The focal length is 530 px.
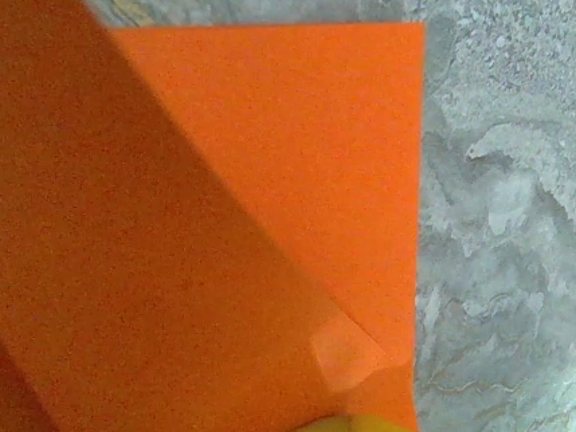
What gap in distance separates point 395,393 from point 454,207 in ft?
0.130

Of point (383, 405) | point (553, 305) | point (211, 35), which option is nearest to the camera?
point (211, 35)

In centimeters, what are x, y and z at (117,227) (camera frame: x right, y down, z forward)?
(-1.7, 0.1, 5.5)

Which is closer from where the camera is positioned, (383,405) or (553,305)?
(383,405)

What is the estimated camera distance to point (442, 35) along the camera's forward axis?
0.093m

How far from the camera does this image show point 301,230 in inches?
2.83

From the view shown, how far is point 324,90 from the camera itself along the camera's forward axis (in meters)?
0.070

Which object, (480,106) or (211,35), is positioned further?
(480,106)

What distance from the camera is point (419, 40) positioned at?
85mm

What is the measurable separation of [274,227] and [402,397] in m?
0.051

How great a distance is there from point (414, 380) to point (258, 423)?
4.7 centimetres

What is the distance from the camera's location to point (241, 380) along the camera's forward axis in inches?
2.77

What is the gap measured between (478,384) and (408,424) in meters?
0.038

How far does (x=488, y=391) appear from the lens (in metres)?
0.138

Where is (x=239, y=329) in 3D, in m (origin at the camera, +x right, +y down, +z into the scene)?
(-0.006, 0.015, 0.068)

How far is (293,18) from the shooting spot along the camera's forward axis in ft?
0.229

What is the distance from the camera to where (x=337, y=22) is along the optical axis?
75 millimetres

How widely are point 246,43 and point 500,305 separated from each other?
0.101 metres

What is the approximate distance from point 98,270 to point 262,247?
2.1 centimetres

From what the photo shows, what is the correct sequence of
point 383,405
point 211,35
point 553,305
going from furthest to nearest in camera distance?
1. point 553,305
2. point 383,405
3. point 211,35

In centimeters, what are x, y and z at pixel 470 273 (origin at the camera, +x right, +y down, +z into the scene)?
(4.2, 1.3, 11.7)

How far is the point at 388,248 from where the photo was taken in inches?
3.37
